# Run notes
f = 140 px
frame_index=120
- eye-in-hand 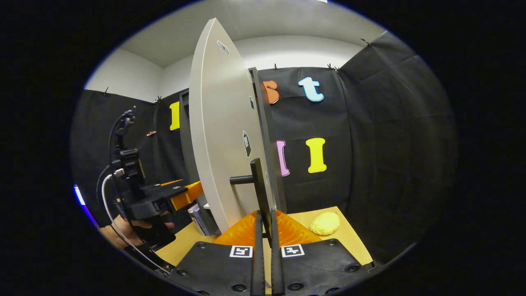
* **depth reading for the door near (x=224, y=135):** 11.3 centimeters
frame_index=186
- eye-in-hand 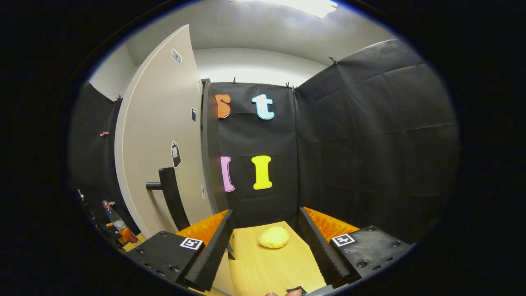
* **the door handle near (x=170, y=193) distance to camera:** 9.0 centimeters
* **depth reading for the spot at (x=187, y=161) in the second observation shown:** 21.7 centimeters
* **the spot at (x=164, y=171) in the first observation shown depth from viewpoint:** 84.3 centimeters
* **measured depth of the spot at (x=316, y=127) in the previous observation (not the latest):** 81.2 centimeters
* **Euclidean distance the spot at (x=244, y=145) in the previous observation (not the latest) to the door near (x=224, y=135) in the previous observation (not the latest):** 6.1 centimeters
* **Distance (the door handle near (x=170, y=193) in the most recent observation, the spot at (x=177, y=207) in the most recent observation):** 1.9 centimeters
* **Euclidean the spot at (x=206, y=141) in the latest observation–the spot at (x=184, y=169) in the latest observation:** 16.4 centimeters
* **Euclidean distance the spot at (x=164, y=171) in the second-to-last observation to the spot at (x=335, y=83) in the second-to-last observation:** 156.7 centimeters
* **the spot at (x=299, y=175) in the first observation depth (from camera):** 84.4 centimeters
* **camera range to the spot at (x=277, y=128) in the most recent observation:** 92.8 centimeters
